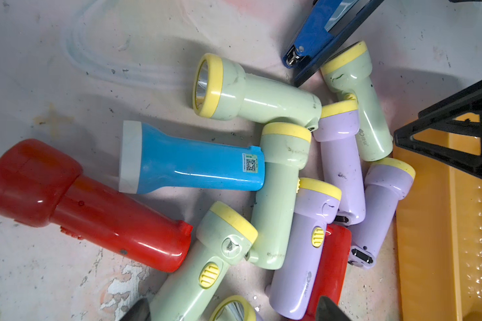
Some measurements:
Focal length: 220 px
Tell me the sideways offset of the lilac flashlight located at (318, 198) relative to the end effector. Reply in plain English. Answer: To be in line with the lilac flashlight located at (318, 198), the fingertips should slide 7.9 cm right.
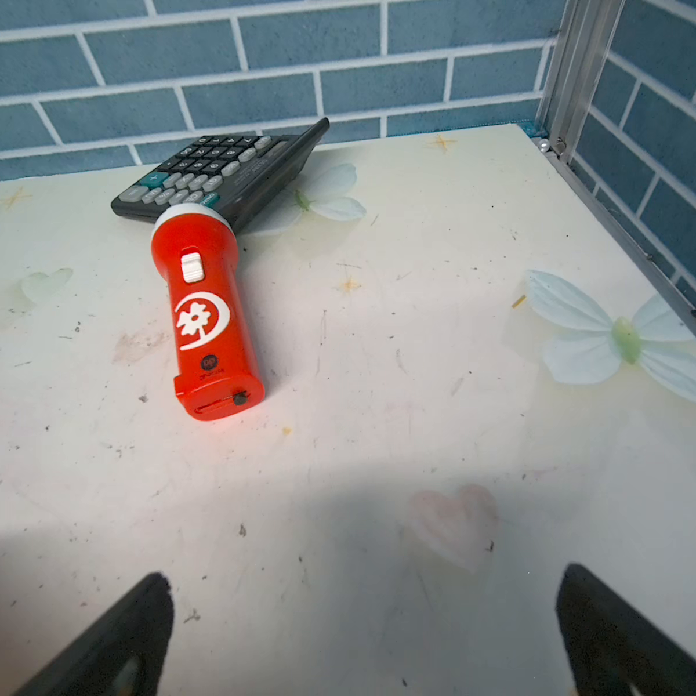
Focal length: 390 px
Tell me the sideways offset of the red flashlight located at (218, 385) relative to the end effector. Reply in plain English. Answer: To be in line with the red flashlight located at (218, 385), the fingertips should slide 6.1 cm left.
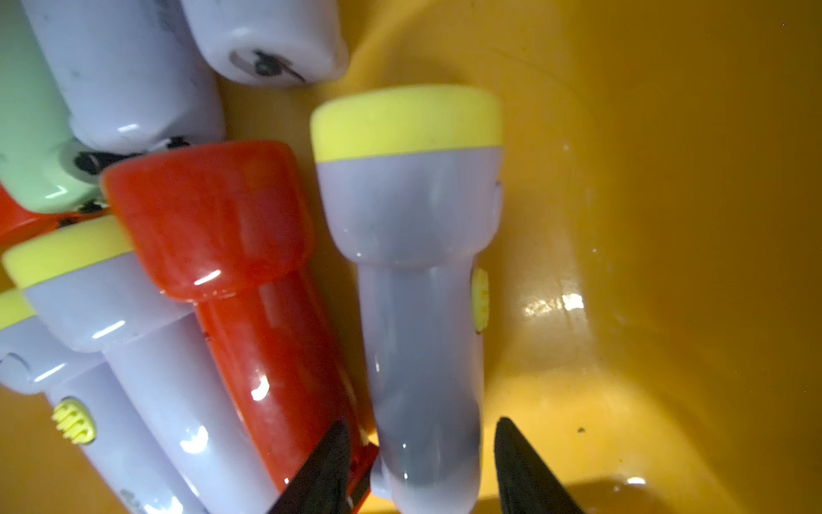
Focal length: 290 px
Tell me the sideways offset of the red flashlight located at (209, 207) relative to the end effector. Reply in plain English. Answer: To be in line with the red flashlight located at (209, 207), the fingertips should slide 4.8 cm left.
